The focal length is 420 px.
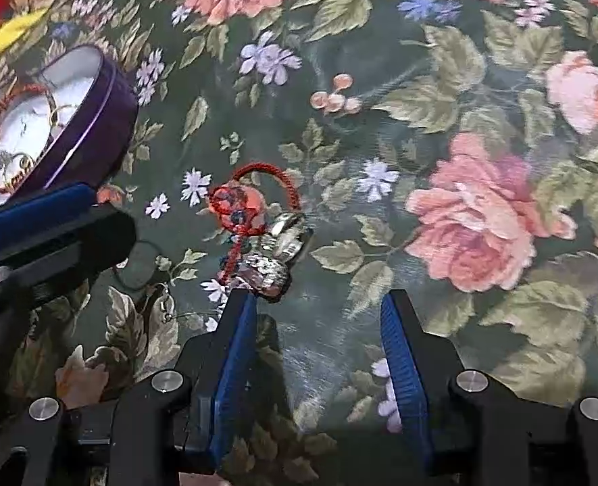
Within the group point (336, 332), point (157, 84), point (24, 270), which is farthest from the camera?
point (157, 84)

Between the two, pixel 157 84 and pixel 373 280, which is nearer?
pixel 373 280

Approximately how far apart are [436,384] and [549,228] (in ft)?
0.223

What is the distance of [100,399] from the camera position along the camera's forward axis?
0.446 ft

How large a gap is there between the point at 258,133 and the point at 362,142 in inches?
1.67

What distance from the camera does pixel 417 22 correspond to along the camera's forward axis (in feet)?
0.491

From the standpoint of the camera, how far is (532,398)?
91 millimetres

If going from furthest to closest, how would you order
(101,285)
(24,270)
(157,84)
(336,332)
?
(157,84) > (101,285) > (336,332) > (24,270)

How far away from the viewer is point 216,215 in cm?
16.1

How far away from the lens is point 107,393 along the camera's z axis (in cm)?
13.7

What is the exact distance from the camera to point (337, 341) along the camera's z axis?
131mm

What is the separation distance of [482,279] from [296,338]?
6.2 centimetres

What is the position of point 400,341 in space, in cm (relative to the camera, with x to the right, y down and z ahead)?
(2.5, 2.4, 9.9)

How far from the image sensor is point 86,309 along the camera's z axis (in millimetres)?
154

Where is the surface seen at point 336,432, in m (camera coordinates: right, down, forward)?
(0.011, 0.057, 0.117)

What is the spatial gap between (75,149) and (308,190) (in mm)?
103

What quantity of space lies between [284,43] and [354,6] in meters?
0.036

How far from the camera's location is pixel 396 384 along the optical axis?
0.095 m

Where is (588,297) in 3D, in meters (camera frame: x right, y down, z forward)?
(0.079, 0.017, 0.094)

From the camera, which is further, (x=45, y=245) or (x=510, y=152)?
(x=510, y=152)

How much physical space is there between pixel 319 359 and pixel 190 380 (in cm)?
5.6

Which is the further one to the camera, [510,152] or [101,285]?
[101,285]

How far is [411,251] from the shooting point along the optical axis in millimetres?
134
